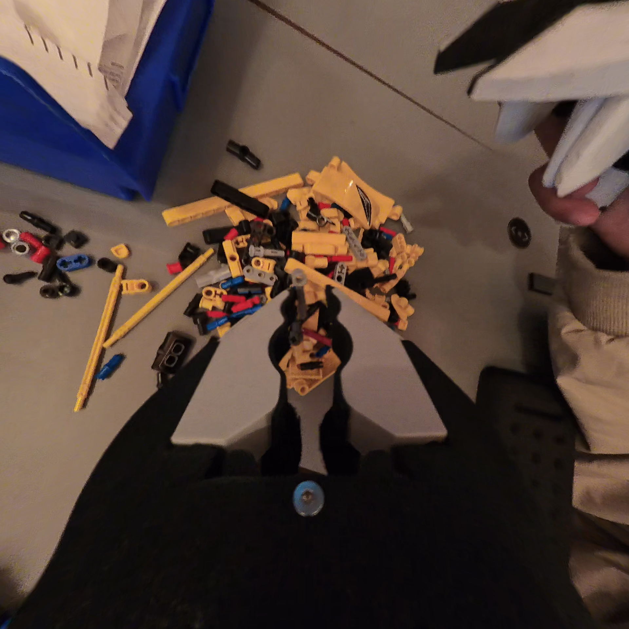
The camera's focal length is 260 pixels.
Input: How far into the scene is the spot at pixel column 476, row 366, counting from the camera?
Output: 252 mm.
Input: How much distance separates the camera from the spot at pixel column 466, row 296?
Output: About 255 mm.
Input: depth from camera for the spot at pixel column 292, row 127
Output: Roughly 212 mm from the viewpoint.
Input: Tell me if the spot at pixel column 217, row 438 is nearer to the camera than 30 mm.
Output: no
Input: What's the camera's distance to the spot at pixel column 528, row 57?
Output: About 76 mm from the camera.
